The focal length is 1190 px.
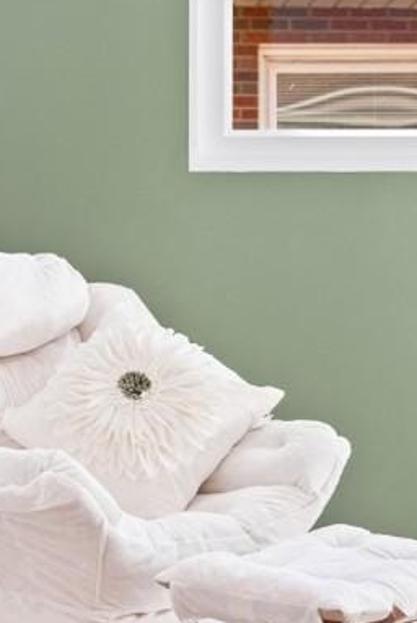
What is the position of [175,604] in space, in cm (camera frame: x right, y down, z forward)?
(-6, 48, 198)

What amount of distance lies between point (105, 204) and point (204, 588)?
4.70 feet

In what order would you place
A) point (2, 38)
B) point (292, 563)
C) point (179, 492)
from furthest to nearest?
point (2, 38) → point (179, 492) → point (292, 563)

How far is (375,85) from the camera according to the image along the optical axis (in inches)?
128

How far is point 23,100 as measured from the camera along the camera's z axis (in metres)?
3.13

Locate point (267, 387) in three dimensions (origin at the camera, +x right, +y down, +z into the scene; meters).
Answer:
(0.14, 0.18, 2.87)

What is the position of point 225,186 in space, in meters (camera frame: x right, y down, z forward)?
(0.04, -0.33, 3.16)

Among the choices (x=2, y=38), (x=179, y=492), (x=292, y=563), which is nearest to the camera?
(x=292, y=563)

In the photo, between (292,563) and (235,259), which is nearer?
(292,563)

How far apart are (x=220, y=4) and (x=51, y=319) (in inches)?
39.3

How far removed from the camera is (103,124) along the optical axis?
124 inches

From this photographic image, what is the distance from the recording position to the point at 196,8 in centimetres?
314

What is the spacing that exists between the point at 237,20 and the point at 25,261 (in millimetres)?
939

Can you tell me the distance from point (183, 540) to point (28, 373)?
764 mm

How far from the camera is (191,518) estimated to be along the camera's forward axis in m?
2.32

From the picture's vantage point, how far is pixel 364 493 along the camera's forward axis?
319 centimetres

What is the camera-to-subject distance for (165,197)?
315 cm

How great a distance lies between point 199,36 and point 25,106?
50cm

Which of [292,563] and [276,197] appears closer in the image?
[292,563]

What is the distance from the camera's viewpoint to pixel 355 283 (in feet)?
10.4

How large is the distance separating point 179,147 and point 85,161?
0.83ft

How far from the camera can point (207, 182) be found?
3.16 metres
